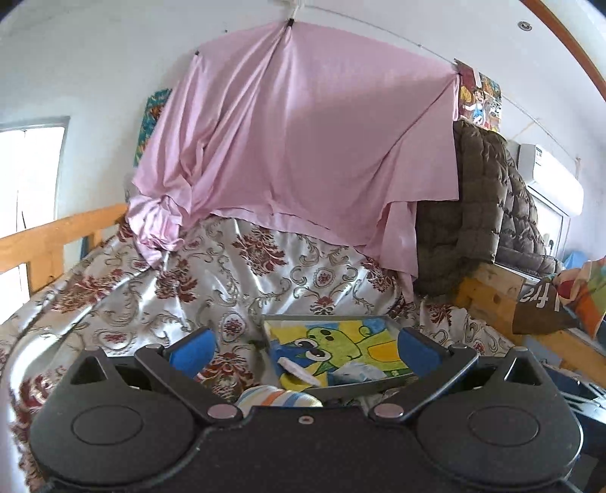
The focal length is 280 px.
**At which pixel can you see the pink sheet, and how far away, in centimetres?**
(303, 144), 107.4 centimeters

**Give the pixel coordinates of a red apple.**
no red apple in view

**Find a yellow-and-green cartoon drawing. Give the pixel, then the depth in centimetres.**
(382, 321), 74.7 centimeters

